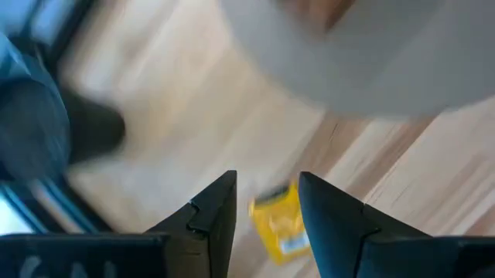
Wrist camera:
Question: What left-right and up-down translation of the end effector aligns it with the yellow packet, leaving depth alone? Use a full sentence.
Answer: You point straight at the yellow packet after moving 2.6 centimeters to the right and 12.3 centimeters down.

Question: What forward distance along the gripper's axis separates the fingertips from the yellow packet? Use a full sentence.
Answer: Looking down the gripper's axis, the fingertips are behind the yellow packet by 13.0 centimeters.

